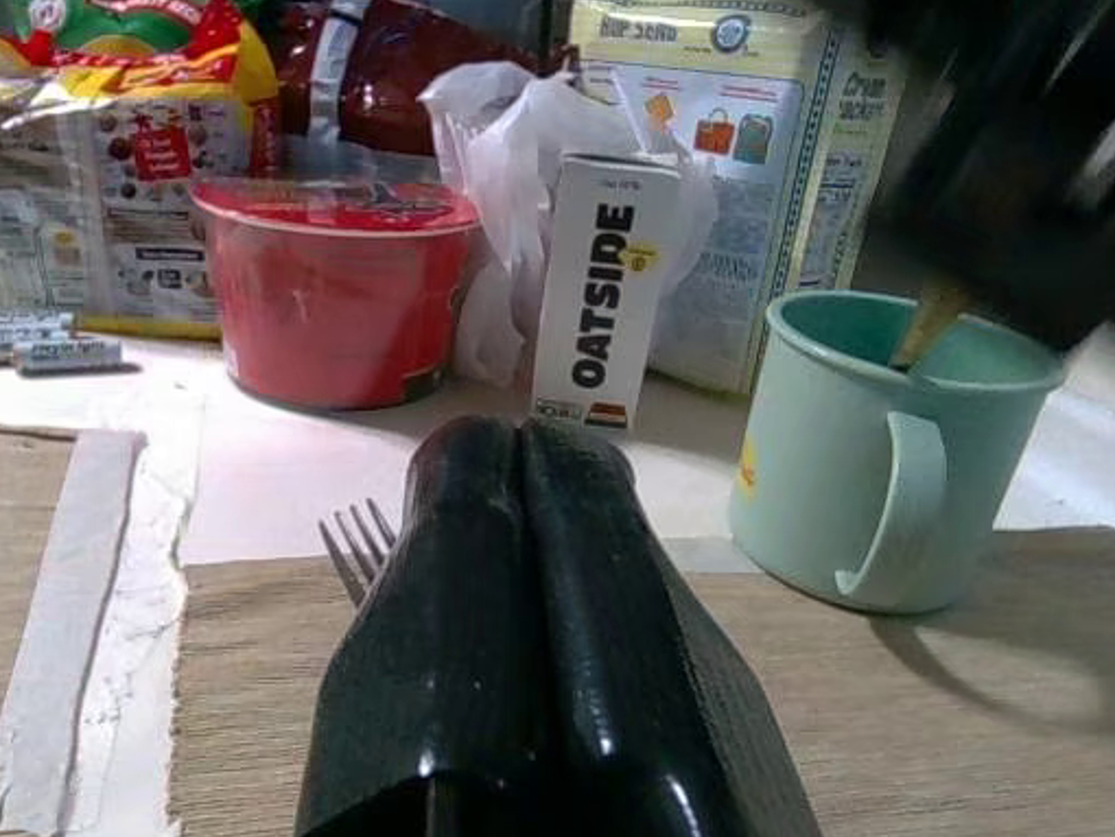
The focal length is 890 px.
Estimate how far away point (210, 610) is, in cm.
25.4
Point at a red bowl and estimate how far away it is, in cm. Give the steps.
Position in the image: (337, 283)
Edge pixels: (216, 292), (452, 298)
Size in pixels = sqrt((452 - 216)**2 + (298 - 292)**2) = 236 px
Real size ~ 10.1 cm
Depth = focal length * real size / size in pixels = 890 * 10.1 / 236 = 38.1 cm
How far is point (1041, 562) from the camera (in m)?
0.310
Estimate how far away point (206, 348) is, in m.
0.445
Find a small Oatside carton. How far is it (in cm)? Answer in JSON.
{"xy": [608, 291], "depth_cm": 36.0}
